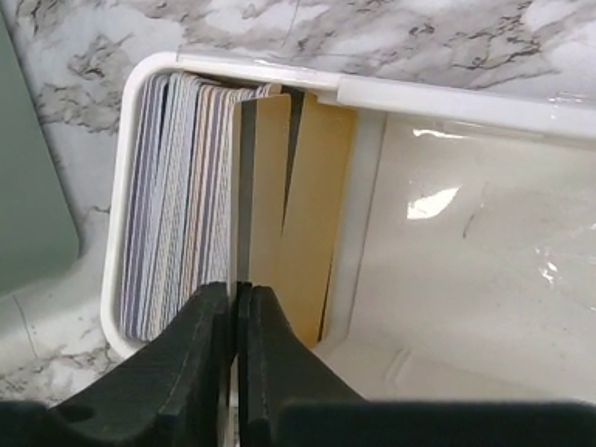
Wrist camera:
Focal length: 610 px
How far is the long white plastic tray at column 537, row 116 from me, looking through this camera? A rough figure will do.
The depth is 0.14 m.
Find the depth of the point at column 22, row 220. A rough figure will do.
Approximately 0.23 m.
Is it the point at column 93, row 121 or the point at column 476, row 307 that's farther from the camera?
The point at column 93, row 121 is the farther one.
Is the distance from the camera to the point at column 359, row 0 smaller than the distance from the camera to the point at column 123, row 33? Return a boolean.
true
